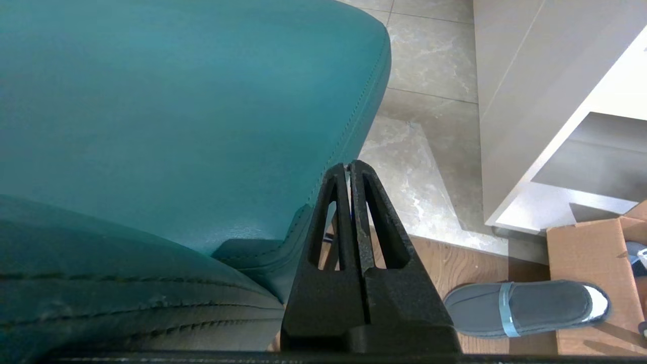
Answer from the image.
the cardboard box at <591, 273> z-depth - 24.5 inches
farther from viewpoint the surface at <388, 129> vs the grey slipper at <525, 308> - The surface at <388, 129>
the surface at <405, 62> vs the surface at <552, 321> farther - The surface at <405, 62>
